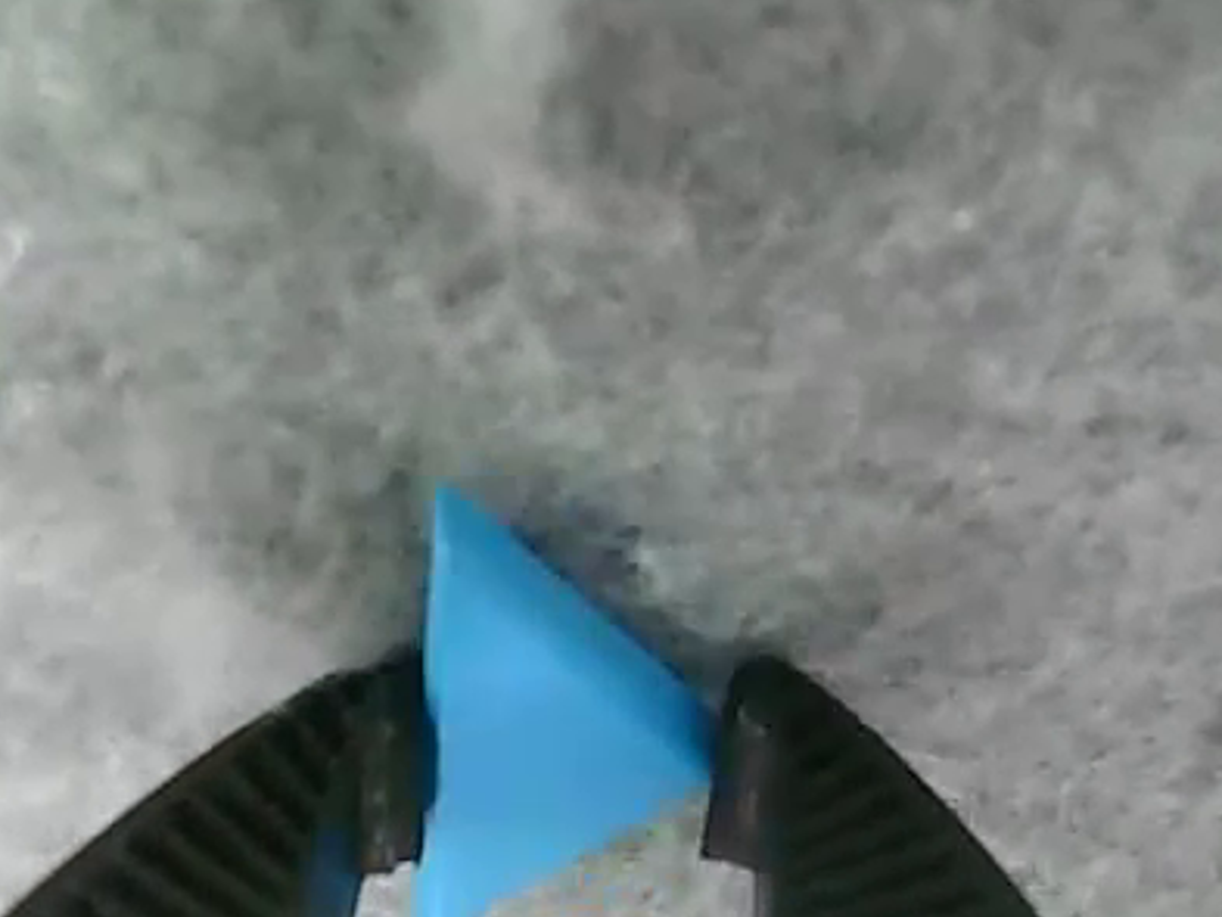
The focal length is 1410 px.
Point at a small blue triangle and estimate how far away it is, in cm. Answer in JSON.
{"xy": [542, 719], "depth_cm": 11.3}
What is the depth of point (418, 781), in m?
0.117
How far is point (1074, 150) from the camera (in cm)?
9.2
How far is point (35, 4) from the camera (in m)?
0.088
